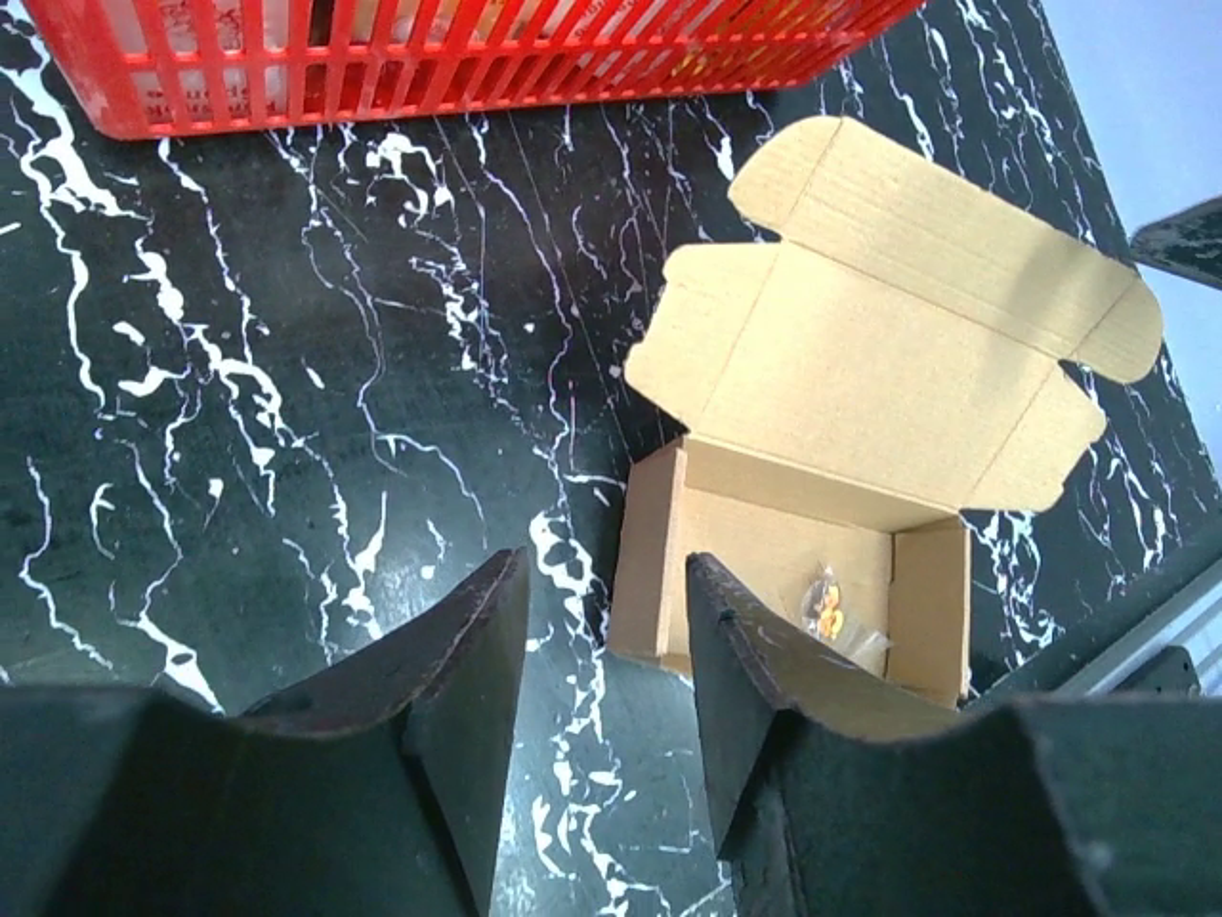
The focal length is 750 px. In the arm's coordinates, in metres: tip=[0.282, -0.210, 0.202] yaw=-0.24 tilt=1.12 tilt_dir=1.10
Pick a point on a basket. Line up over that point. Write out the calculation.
Basket: at (155, 67)
Going straight down, the gripper lands at: (410, 588)
Error right in the image ≈ -0.110 m
Error up in the image ≈ 0.166 m
Image right, in the arm's axes = (cos(yaw), sin(yaw)) = (cos(-0.24), sin(-0.24)) = (0.971, -0.238)
Image up, in the arm's axes = (-sin(yaw), cos(yaw)) = (0.238, 0.971)
Move = error right × image right + error up × image up = -0.110 × (0.971, -0.238) + 0.166 × (0.238, 0.971) = (-0.067, 0.187) m
Goal = tip + move = (0.282, -0.210) + (-0.067, 0.187) = (0.215, -0.023) m
Length of the move = √((-0.067)² + 0.187²) = 0.199 m
Already lined up (within 0.02 m)? 0.199 ≥ 0.02, so no
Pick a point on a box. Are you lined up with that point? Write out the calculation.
Box: at (867, 386)
Going straight down, the gripper lands at: (410, 588)
Error right in the image ≈ 0.187 m
Error up in the image ≈ 0.095 m
Image right, in the arm's axes = (cos(yaw), sin(yaw)) = (cos(-0.24), sin(-0.24)) = (0.971, -0.238)
Image up, in the arm's axes = (-sin(yaw), cos(yaw)) = (0.238, 0.971)
Move = error right × image right + error up × image up = 0.187 × (0.971, -0.238) + 0.095 × (0.238, 0.971) = (0.204, 0.048) m
Goal = tip + move = (0.282, -0.210) + (0.204, 0.048) = (0.486, -0.162) m
Length of the move = √(0.204² + 0.048²) = 0.210 m
Lined up (within 0.02 m)? 0.210 ≥ 0.02, so no
